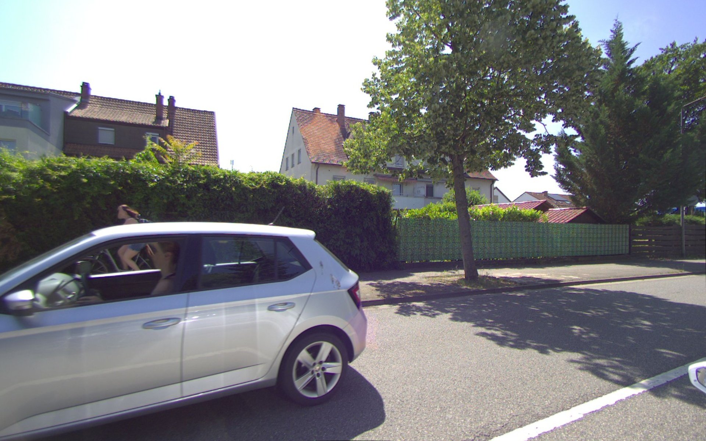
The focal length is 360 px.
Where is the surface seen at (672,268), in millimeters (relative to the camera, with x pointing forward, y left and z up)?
(13440, -11771, -1600)

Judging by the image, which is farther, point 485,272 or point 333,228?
point 485,272

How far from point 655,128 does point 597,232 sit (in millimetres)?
5090

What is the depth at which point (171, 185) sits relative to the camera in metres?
8.40

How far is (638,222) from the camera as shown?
20849mm

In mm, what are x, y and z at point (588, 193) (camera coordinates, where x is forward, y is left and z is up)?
(17400, -11189, 1380)

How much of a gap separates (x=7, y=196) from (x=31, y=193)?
0.37m

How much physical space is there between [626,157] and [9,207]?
71.1 ft

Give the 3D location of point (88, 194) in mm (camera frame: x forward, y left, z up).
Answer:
(7629, 5628, 579)

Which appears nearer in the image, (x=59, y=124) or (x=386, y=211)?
(x=386, y=211)

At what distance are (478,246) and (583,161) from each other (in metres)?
8.05

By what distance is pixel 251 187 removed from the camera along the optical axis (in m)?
9.44

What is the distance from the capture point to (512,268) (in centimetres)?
1294

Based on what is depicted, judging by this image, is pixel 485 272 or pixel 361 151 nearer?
pixel 361 151

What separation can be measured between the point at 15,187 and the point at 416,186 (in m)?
31.0

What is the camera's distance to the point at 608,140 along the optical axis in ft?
56.5

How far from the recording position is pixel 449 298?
7786 mm

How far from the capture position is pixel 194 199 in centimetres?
859

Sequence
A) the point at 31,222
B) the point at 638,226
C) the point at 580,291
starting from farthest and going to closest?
the point at 638,226 > the point at 580,291 > the point at 31,222

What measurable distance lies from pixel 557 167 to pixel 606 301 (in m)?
12.4

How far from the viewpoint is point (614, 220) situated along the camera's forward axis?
62.2 feet

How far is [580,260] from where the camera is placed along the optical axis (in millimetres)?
16386

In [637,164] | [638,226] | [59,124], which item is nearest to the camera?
[637,164]
